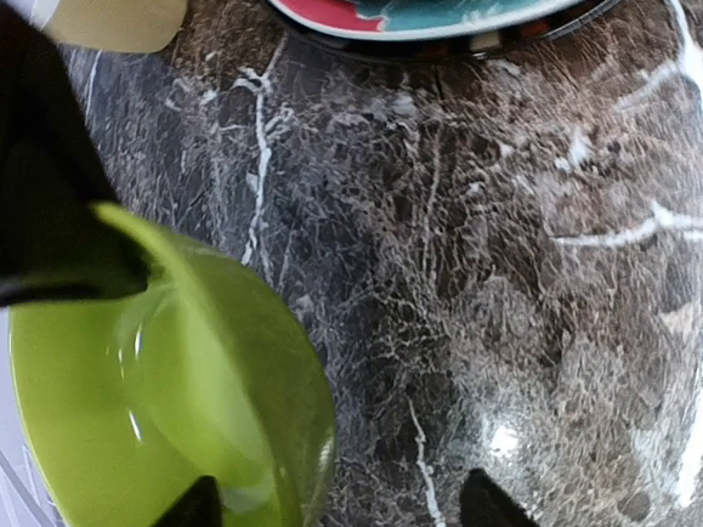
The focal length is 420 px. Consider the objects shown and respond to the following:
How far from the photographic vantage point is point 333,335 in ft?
0.676

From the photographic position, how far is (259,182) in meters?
0.227

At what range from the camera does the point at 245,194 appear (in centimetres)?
23.1

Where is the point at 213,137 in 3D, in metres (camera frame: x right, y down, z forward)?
(-0.086, -0.080, 0.245)

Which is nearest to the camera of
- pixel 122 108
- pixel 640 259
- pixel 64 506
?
pixel 64 506

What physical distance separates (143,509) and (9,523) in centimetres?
52.5

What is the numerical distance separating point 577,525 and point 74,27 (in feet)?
1.304

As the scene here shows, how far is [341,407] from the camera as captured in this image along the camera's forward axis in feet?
0.674

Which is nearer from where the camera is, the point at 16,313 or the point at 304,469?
the point at 304,469

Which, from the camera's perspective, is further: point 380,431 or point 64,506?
point 380,431

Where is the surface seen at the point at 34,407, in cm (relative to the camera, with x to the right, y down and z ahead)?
(-10.5, 4.8, 10.5)

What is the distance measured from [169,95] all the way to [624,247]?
29.5cm

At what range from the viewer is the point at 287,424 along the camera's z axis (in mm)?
70

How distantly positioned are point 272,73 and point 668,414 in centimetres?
26.0

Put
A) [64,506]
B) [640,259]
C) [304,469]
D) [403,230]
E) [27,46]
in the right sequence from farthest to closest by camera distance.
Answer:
[403,230] → [640,259] → [64,506] → [304,469] → [27,46]

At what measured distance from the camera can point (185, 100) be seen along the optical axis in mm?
259

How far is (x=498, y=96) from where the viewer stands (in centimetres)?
16.1

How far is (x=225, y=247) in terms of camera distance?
242 mm

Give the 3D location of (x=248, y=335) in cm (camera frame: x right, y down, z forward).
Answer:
(-1.7, 1.2, 6.8)

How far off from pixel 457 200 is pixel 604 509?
0.155 meters

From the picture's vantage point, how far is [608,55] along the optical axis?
0.135m

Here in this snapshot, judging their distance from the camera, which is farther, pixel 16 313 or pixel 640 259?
pixel 640 259

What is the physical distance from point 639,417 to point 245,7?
12.16 inches
